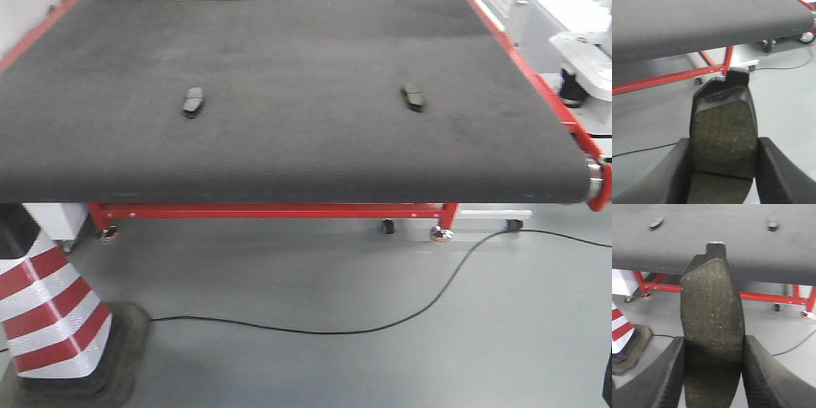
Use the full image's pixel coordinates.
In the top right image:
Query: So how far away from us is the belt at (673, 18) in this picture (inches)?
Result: approximately 29.8 in
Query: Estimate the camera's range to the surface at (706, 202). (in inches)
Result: approximately 4.9 in
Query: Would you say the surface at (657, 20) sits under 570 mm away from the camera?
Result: nope
